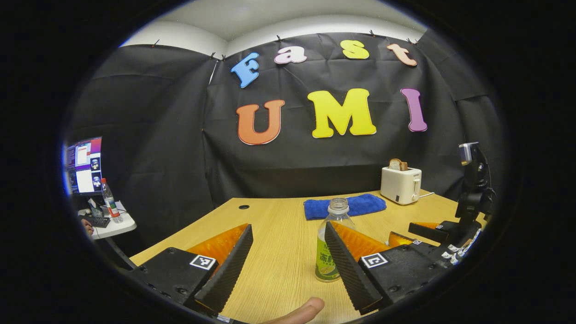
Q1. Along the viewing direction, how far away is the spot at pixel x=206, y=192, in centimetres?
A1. Roughly 76.3 cm.

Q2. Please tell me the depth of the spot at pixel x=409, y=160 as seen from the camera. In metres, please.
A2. Roughly 0.596 m.

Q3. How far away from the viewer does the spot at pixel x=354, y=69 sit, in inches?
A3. Roughly 24.4 in.

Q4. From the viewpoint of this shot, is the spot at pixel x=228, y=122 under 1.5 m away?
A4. Yep.

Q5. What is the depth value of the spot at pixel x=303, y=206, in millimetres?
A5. Roughly 607 mm.

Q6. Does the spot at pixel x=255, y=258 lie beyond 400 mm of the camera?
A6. Nope.

